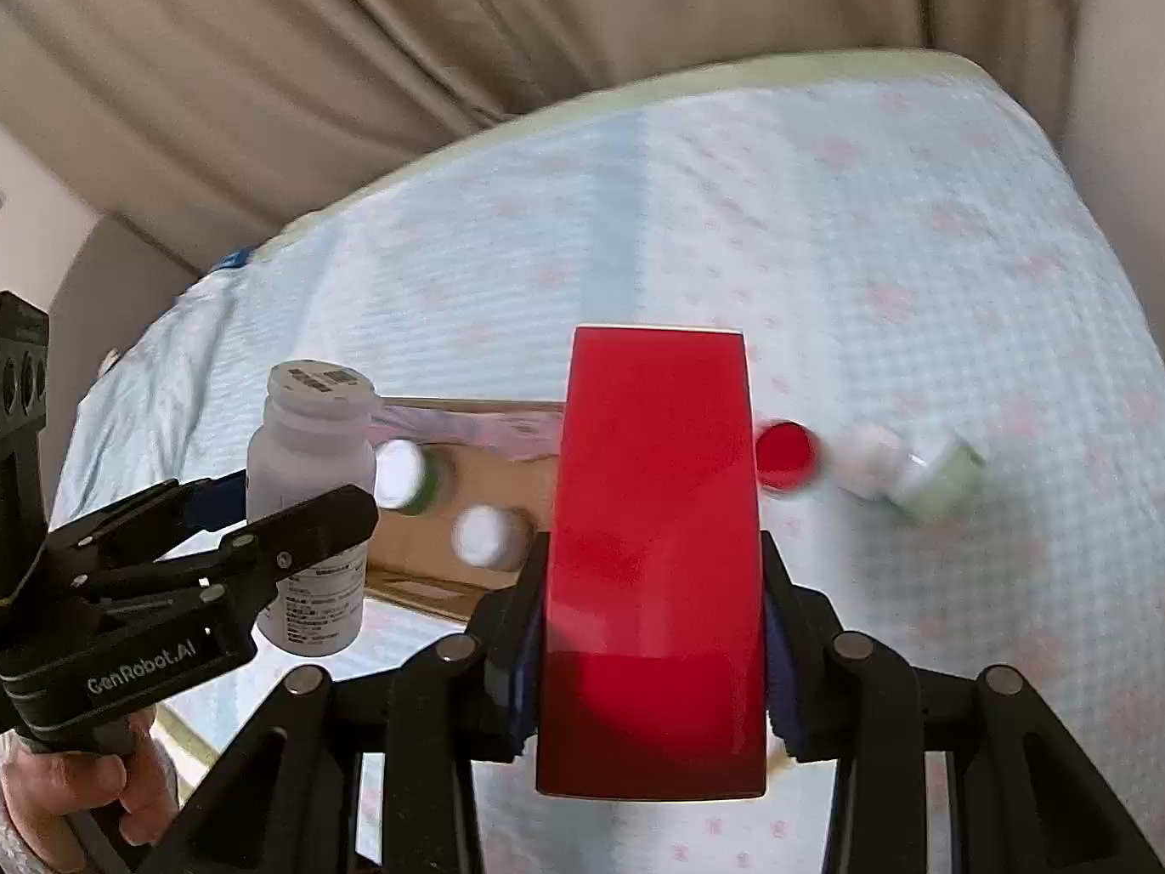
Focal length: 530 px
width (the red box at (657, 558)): 4.3 cm
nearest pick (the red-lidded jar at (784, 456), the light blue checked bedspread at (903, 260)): The red-lidded jar
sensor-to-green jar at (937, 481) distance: 33.4 cm
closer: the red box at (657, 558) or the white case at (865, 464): The red box
